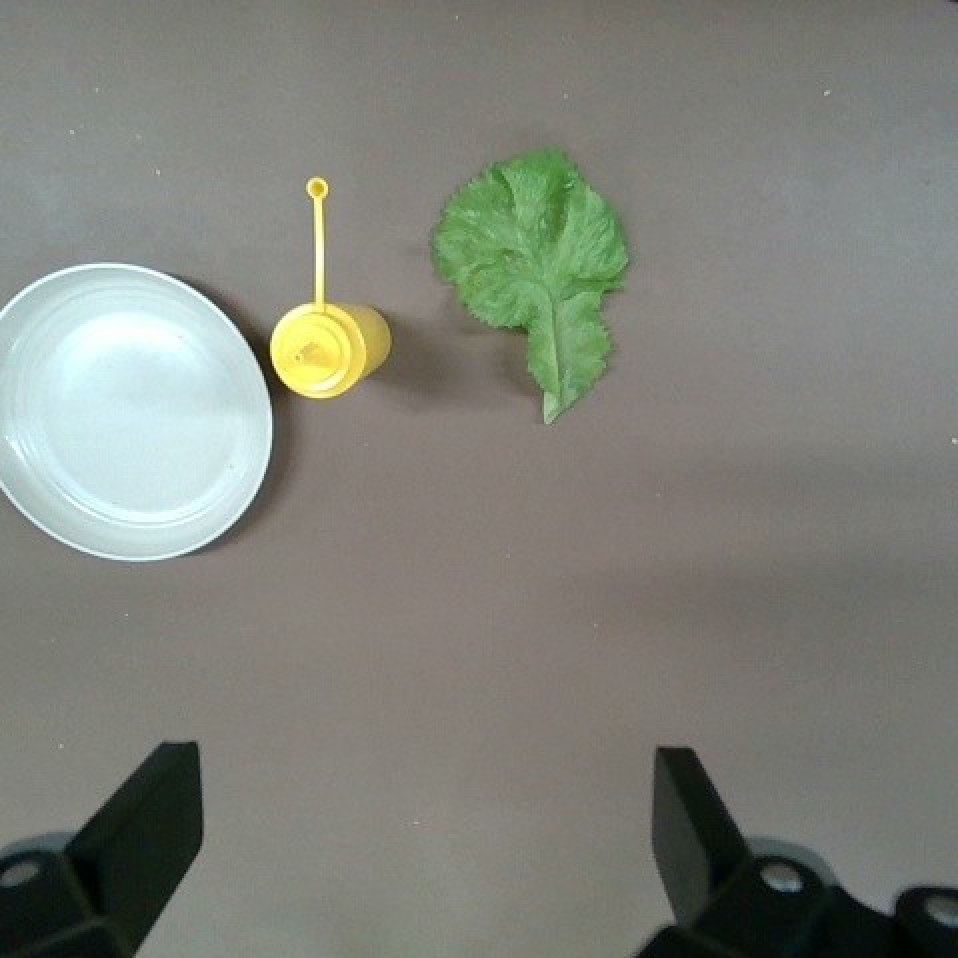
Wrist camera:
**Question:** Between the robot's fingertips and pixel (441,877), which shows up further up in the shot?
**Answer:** The robot's fingertips are further up in the shot.

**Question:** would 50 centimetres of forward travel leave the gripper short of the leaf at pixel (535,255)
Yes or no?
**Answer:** no

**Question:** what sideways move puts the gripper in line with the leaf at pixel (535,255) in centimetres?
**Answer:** I'd say 4.6 centimetres to the right.

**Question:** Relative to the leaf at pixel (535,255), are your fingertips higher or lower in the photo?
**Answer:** The fingertips are lower in the photo.

